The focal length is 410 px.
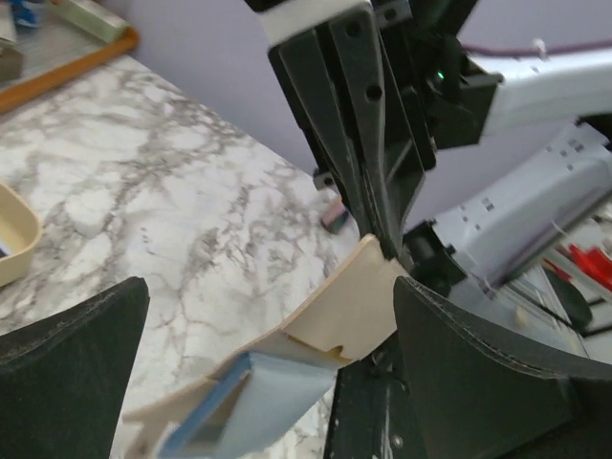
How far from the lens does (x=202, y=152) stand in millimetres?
651

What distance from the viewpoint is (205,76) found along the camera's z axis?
778mm

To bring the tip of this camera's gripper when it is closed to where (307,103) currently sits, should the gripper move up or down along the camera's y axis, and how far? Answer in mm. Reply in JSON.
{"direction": "up", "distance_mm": 87}

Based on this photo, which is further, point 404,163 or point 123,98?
point 123,98

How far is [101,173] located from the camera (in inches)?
19.36

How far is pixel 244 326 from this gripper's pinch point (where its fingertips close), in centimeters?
31.3

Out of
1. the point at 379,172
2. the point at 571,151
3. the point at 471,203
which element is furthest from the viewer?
the point at 471,203

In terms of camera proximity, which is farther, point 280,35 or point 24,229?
point 24,229

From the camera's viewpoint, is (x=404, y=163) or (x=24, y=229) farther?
(x=24, y=229)

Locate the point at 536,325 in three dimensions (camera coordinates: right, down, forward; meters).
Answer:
(0.478, 0.199, 0.870)

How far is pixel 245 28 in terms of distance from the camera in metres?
0.722

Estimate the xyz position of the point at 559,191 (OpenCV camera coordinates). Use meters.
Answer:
(0.270, -0.040, 0.450)

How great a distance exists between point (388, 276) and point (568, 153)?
356 mm

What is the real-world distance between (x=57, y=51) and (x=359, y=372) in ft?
2.094

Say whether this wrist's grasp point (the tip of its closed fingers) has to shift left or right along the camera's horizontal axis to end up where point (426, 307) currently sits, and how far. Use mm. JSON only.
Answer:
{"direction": "right", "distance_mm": 47}

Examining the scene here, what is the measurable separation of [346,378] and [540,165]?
320mm

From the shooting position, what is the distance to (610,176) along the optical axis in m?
0.438

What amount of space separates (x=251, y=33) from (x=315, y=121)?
58.9cm

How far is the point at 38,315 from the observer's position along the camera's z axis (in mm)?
332

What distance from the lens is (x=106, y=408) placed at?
110 mm

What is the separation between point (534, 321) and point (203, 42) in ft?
2.827

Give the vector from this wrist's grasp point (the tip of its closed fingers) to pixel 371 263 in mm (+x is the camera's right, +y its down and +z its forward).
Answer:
(43, -5, 42)

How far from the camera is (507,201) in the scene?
0.472 metres

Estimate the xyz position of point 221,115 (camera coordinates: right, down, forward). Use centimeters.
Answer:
(-16.7, -22.4, 80.9)

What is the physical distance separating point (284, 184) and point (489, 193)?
0.341m

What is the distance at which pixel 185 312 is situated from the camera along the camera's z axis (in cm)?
41.6

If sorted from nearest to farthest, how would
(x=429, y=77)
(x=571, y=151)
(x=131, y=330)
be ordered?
(x=131, y=330), (x=429, y=77), (x=571, y=151)
